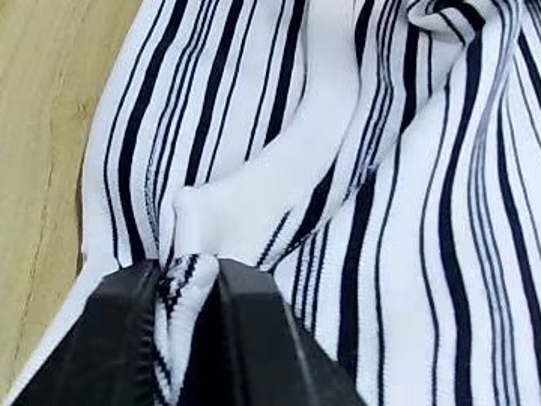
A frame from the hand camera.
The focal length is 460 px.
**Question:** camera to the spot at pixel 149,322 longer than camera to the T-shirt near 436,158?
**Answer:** no

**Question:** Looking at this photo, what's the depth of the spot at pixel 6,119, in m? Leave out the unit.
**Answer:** 0.118

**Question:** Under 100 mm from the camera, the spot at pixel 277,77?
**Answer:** no

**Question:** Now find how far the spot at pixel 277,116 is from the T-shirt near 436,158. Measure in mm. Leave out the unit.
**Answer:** 45

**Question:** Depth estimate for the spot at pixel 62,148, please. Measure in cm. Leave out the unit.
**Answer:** 11.6

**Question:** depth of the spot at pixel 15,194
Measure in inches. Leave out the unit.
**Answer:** 4.1

